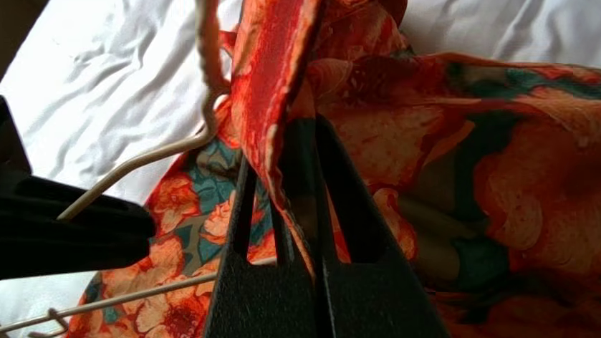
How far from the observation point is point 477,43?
434 millimetres

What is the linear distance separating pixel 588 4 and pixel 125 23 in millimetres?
498

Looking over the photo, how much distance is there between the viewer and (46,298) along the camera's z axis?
0.523m

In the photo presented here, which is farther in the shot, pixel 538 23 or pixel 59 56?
pixel 59 56

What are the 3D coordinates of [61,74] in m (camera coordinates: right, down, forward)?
(-0.310, -0.123, 0.564)

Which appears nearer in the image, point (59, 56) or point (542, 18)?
point (542, 18)

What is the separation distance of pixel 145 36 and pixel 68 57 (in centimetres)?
11.4

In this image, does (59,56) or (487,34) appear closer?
(487,34)

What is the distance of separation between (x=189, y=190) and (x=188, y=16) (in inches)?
8.64

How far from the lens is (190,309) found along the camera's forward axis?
0.453 m

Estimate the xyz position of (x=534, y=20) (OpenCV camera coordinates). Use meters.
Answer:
(0.210, -0.135, 0.428)

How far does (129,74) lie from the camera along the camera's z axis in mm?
544

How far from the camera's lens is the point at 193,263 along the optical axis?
1.530 ft

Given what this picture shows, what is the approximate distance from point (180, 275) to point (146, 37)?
0.961 feet

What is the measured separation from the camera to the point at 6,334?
550mm

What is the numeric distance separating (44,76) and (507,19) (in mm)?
544

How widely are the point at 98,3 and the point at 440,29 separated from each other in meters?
0.431

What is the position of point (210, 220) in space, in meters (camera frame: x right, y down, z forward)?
(-0.092, 0.051, 0.470)

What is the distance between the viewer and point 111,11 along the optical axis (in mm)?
569

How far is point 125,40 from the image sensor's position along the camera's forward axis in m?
0.556

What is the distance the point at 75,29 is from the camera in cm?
57.6
